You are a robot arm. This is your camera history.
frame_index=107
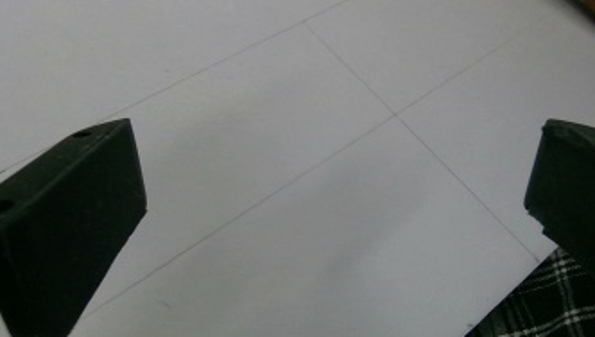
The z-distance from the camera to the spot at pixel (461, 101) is 23 cm.
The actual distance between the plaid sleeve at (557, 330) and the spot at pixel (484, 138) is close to 10 cm.
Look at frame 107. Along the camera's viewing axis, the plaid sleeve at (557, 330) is 17 cm out.
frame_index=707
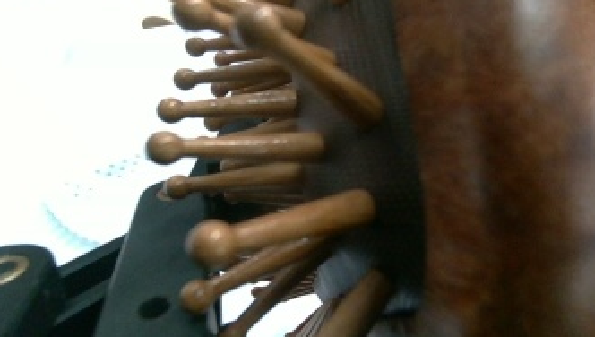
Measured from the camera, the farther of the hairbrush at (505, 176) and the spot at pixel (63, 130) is the spot at pixel (63, 130).
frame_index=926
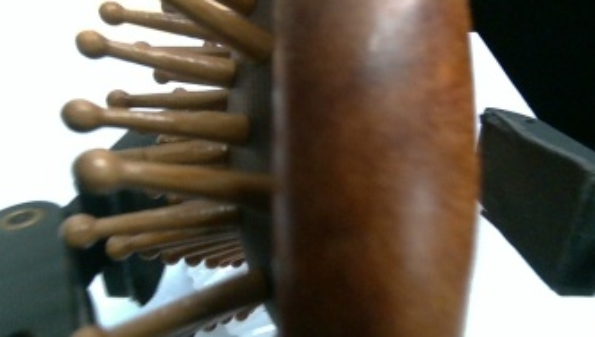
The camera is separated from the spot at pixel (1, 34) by 23 cm.
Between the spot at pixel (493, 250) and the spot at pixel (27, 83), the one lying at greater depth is the spot at pixel (493, 250).
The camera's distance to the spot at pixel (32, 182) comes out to 18 cm.
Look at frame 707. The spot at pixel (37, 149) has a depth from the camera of 30 cm.
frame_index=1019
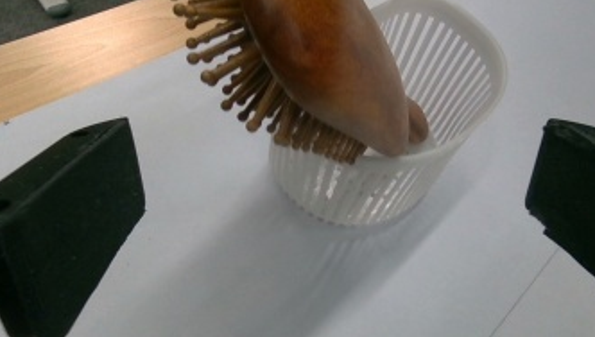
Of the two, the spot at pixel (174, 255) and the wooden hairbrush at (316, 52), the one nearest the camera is the wooden hairbrush at (316, 52).
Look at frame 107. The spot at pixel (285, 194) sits 20 cm from the camera.
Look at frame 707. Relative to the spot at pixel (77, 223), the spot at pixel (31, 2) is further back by 12 cm.
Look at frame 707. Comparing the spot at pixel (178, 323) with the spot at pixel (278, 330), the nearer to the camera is the spot at pixel (178, 323).
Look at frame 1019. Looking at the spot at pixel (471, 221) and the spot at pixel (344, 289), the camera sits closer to the spot at pixel (344, 289).
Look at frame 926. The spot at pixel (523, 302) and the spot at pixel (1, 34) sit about 41 cm from each other.
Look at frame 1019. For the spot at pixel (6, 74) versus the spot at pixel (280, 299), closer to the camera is the spot at pixel (280, 299).
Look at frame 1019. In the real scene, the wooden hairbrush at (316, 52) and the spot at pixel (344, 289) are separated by 18 cm, point to point.
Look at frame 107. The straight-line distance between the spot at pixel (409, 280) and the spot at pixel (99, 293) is 14 cm.
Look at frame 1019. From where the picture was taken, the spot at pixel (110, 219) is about 8 cm away.
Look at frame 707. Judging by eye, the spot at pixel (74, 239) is 27 cm from the camera.
